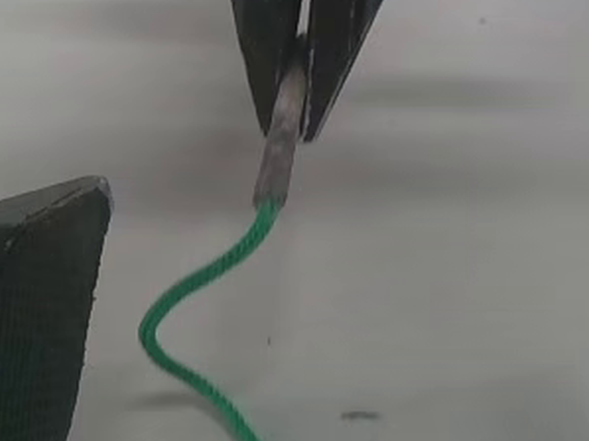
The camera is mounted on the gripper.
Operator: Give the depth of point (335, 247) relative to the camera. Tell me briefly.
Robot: Maybe 15.2 cm.
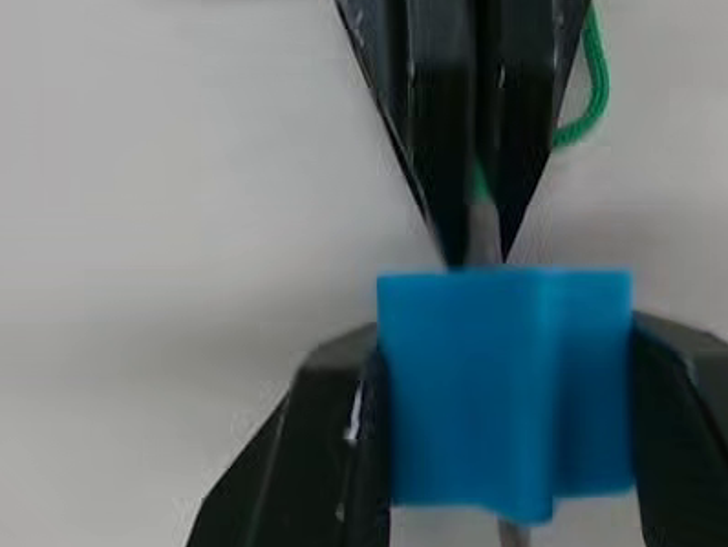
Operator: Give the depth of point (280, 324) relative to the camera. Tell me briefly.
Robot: Maybe 10.7 cm.
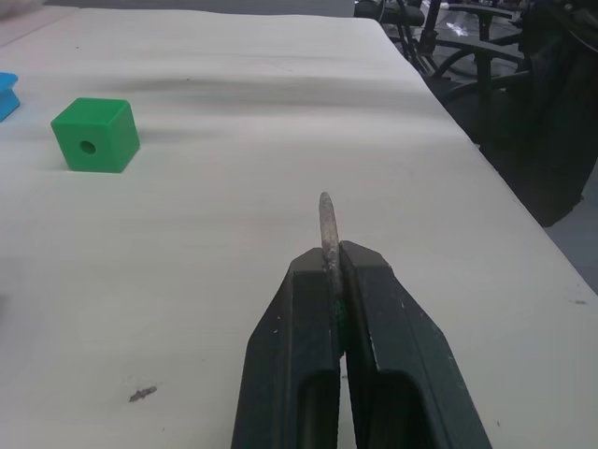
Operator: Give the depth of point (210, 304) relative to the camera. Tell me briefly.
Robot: Maybe 13.0 cm.
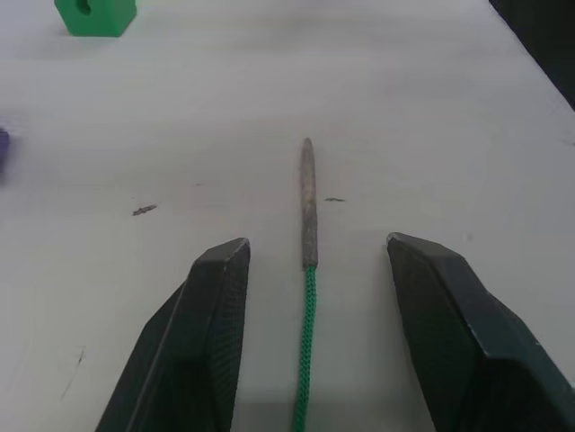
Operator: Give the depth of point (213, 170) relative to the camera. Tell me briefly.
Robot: Maybe 12.5 cm.
